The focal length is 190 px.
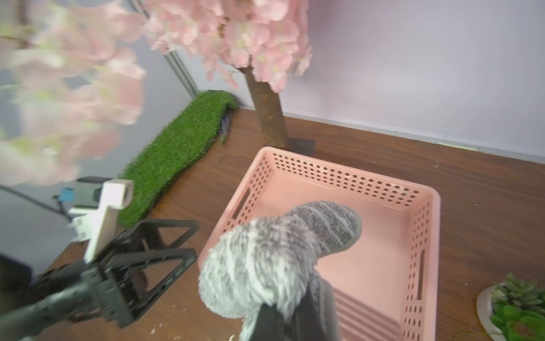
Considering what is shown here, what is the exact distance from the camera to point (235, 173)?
53.1 cm

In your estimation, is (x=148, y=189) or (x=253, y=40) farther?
(x=148, y=189)

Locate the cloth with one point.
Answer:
[265, 259]

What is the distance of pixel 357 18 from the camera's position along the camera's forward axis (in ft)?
1.140

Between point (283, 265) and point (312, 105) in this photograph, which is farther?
point (312, 105)

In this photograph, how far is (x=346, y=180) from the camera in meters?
0.390

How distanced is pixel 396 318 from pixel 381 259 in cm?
8.2

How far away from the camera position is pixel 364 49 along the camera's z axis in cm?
38.2

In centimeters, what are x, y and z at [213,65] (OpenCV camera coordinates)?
(-8.8, -13.6, 26.3)

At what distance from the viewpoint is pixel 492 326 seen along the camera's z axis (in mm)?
264

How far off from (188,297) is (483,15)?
2.225 feet

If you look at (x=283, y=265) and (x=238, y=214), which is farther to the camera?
(x=238, y=214)

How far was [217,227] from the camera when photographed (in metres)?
0.363

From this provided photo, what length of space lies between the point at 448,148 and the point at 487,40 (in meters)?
0.204

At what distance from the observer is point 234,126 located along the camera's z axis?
0.636m

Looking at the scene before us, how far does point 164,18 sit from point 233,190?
0.362 metres

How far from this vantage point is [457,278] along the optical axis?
12.24 inches

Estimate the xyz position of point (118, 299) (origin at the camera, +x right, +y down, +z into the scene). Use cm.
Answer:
(-16.5, 12.4, 19.8)
